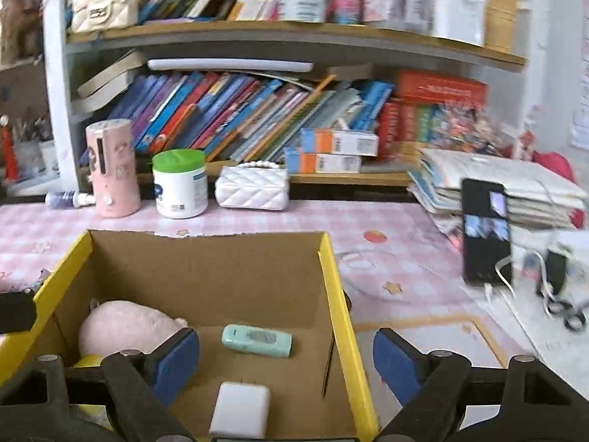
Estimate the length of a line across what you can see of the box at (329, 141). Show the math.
Real size ≈ 14.6 cm
Opposite edges: (301, 140), (378, 144)
Size in pixels = √((378 - 301)² + (144 - 140)²) = 77 px
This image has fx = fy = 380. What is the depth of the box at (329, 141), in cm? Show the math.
Depth = focal length × real size / size in pixels = 380 × 14.6 / 77 = 72.1 cm
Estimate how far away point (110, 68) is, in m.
0.616
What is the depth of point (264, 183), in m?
0.621
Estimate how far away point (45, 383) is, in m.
0.072
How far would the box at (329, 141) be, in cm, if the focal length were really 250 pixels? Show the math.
Depth = focal length × real size / size in pixels = 250 × 14.6 / 77 = 47.4 cm
